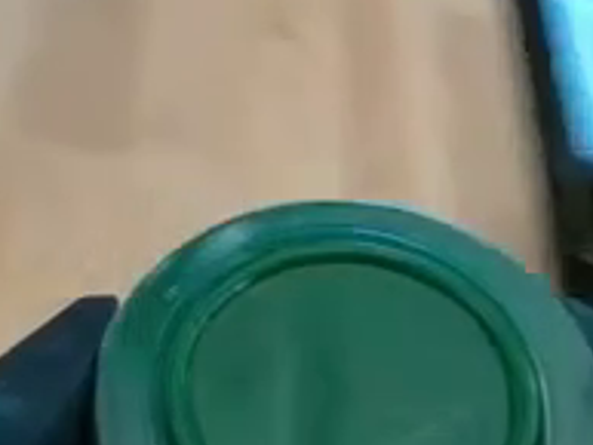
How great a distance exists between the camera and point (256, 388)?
8.4cm

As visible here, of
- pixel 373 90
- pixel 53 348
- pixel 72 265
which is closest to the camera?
pixel 53 348

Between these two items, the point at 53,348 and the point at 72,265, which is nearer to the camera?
the point at 53,348

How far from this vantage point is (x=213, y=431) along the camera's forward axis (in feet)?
0.269

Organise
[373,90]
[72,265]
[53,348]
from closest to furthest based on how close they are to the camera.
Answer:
[53,348]
[72,265]
[373,90]

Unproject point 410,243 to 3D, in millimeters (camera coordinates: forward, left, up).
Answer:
(94, -10, -2)

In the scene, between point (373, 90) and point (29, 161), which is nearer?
point (29, 161)

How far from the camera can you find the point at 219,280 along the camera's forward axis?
90mm

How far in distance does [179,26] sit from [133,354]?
349mm

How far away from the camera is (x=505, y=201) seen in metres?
0.445

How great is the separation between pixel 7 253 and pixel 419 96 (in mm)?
208

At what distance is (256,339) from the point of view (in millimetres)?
87

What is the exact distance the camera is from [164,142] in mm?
384

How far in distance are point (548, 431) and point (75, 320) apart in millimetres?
44

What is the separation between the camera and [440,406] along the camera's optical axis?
8.4cm

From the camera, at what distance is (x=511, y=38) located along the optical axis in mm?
504

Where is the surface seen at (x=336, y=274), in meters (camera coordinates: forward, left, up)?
(0.092, -0.003, -0.005)

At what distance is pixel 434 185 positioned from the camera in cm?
43.1

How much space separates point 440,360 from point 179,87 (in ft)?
1.073

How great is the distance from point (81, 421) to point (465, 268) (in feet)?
0.120

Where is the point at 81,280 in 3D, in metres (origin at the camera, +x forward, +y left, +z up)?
(0.340, 0.075, -0.020)

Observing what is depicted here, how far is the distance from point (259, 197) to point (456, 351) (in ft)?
0.996

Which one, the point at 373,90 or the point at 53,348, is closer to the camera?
the point at 53,348
